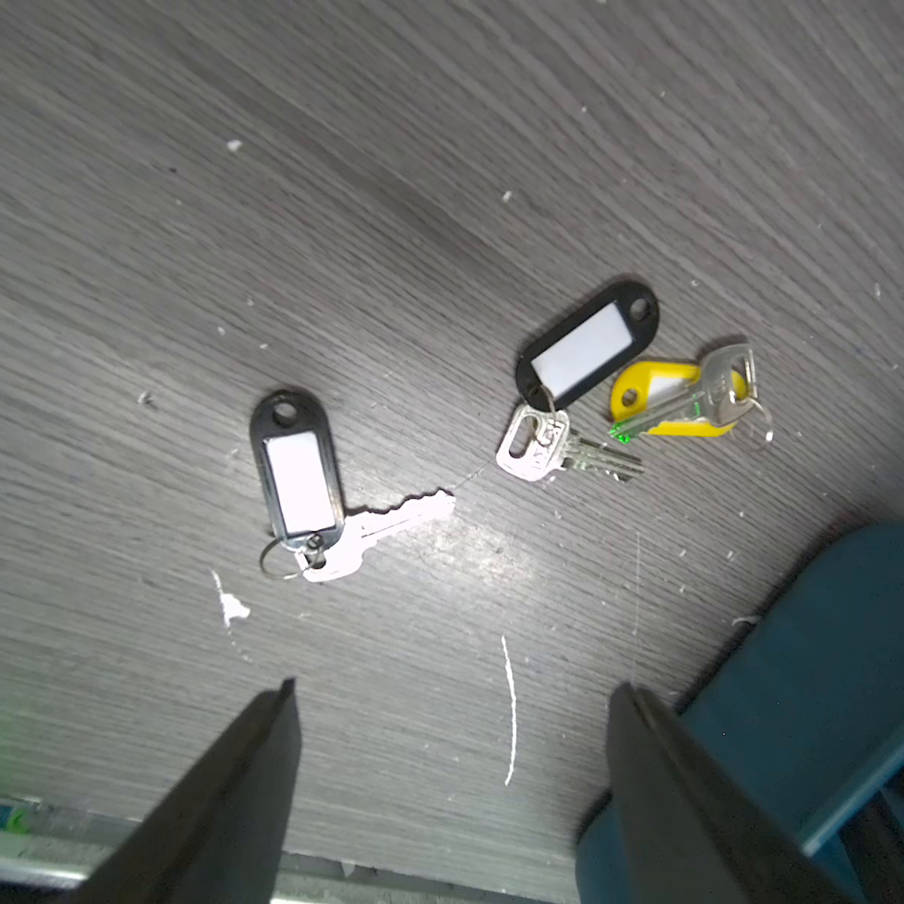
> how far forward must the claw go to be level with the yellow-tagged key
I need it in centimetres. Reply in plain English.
Something like 9.0 cm.
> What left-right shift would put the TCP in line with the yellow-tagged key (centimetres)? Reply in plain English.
Around 6.7 cm to the right.
